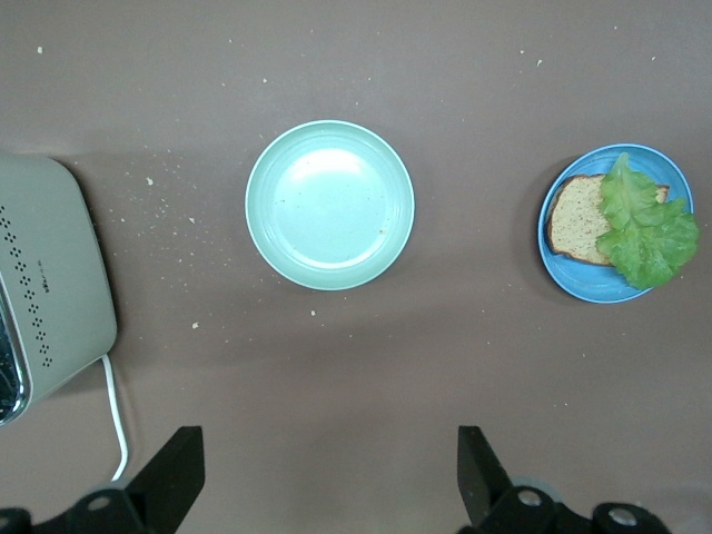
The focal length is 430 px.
the blue plate at (329, 203) target offset from the jaw tips	left by 0.026 m, then up by 0.113 m, then forward by 0.370 m
